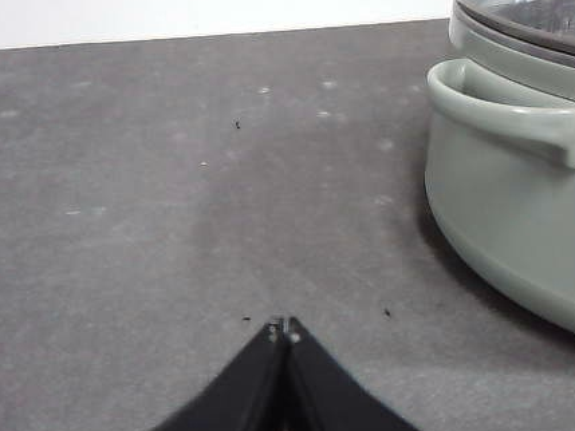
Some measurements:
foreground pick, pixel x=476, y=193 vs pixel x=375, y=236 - pixel x=476, y=193
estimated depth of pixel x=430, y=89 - 25 cm
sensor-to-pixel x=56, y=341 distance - 30 cm
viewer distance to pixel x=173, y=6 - 73 cm
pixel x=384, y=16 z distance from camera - 77 cm
